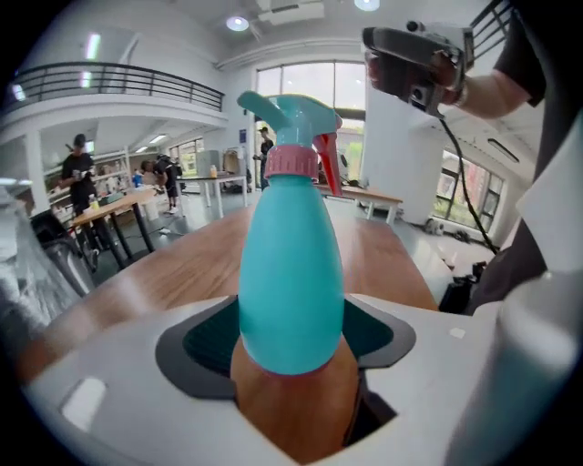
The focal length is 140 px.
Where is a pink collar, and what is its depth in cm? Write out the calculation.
Pixel: (292, 162)
Edges: (266, 161), (317, 163)
Size in the image = sqrt((317 - 266)^2 + (163 - 161)^2) = 51 px
Real size ≈ 3.6 cm
Depth = focal length * real size / size in the image = 140 * 3.6 / 51 = 9.9 cm
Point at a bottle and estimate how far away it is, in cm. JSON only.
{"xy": [292, 265], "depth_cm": 8.0}
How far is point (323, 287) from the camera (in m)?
0.083
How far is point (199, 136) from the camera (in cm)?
411.6
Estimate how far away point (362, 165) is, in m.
3.113
